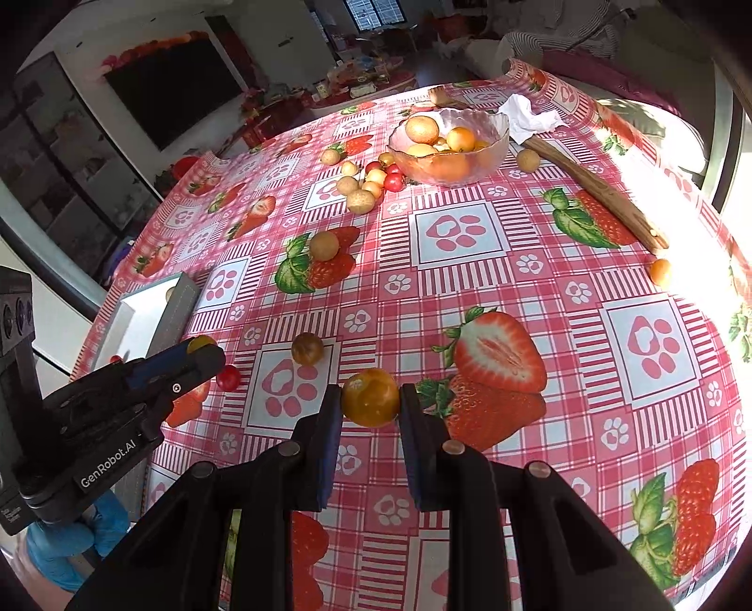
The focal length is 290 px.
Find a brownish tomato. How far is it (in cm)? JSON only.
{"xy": [369, 393], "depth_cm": 11.2}
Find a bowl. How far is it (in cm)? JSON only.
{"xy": [442, 168], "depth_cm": 21.7}
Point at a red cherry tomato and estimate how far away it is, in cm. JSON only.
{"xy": [228, 378], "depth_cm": 20.1}
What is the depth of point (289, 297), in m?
0.243
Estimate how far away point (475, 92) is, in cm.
38.9
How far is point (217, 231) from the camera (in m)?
0.387
